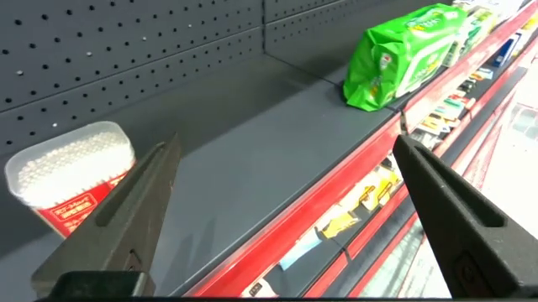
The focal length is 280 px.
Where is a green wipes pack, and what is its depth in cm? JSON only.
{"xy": [404, 46], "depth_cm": 33.2}
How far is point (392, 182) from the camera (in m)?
0.780
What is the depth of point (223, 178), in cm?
32.1
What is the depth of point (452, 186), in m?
0.096
